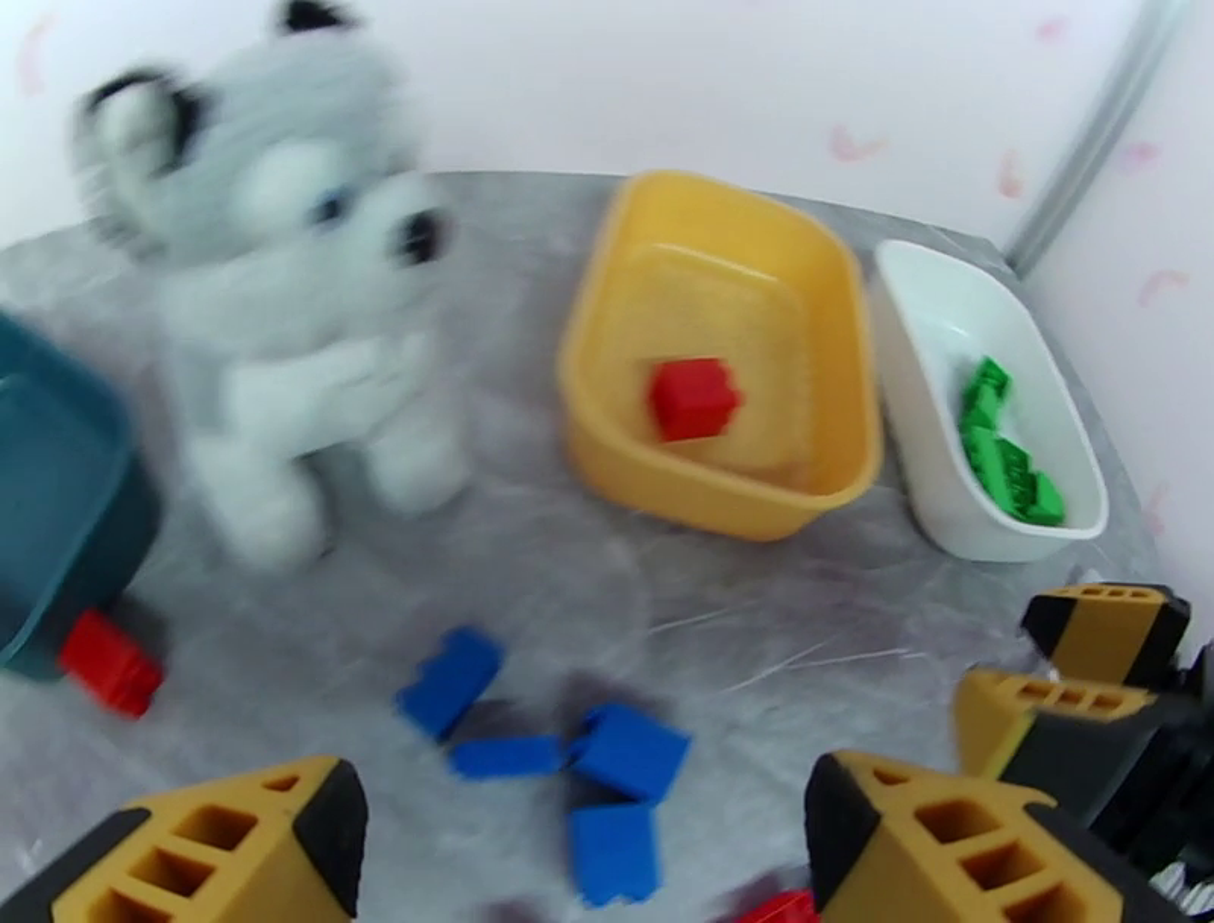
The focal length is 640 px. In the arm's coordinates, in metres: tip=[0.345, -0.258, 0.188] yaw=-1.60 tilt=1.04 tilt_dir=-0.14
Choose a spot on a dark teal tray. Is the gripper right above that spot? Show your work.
Dark teal tray: pixel (61, 503)
Going straight down, the gripper lands at: (513, 814)
Offset right in the image: about -0.272 m
Offset up in the image: about 0.120 m
Image right, in the arm's axes = (cos(yaw), sin(yaw)) = (cos(-1.60), sin(-1.60)) = (-0.029, -1.000)
Image up, in the arm's axes = (-sin(yaw), cos(yaw)) = (1.000, -0.029)
Move = offset right * image right + offset up * image up = -0.272 * (-0.029, -1.000) + 0.120 * (1.000, -0.029) = (0.128, 0.269) m
New position = tip + move = (0.345, -0.258) + (0.128, 0.269) = (0.473, 0.011) m
Distance to move = sqrt(0.128^2 + 0.269^2) = 0.298 m
Lined up (within 0.02 m)? 0.298 >= 0.02, so no
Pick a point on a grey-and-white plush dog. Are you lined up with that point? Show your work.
Grey-and-white plush dog: pixel (289, 305)
Going straight down, the gripper lands at: (513, 814)
Offset right in the image: about -0.085 m
Offset up in the image: about 0.123 m
Image right, in the arm's axes = (cos(yaw), sin(yaw)) = (cos(-1.60), sin(-1.60)) = (-0.029, -1.000)
Image up, in the arm's axes = (-sin(yaw), cos(yaw)) = (1.000, -0.029)
Move = offset right * image right + offset up * image up = -0.085 * (-0.029, -1.000) + 0.123 * (1.000, -0.029) = (0.125, 0.081) m
New position = tip + move = (0.345, -0.258) + (0.125, 0.081) = (0.470, -0.177) m
Distance to move = sqrt(0.125^2 + 0.081^2) = 0.149 m
Lined up (within 0.02 m)? 0.149 >= 0.02, so no
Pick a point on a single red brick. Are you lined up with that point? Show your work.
Single red brick: pixel (695, 398)
Going straight down, the gripper lands at: (513, 814)
Offset right in the image: about 0.082 m
Offset up in the image: about 0.202 m
Image right, in the arm's axes = (cos(yaw), sin(yaw)) = (cos(-1.60), sin(-1.60)) = (-0.029, -1.000)
Image up, in the arm's axes = (-sin(yaw), cos(yaw)) = (1.000, -0.029)
Move = offset right * image right + offset up * image up = 0.082 * (-0.029, -1.000) + 0.202 * (1.000, -0.029) = (0.200, -0.088) m
New position = tip + move = (0.345, -0.258) + (0.200, -0.088) = (0.545, -0.346) m
Distance to move = sqrt(0.200^2 + (-0.088)^2) = 0.219 m
Lined up (within 0.02 m)? 0.219 >= 0.02, so no
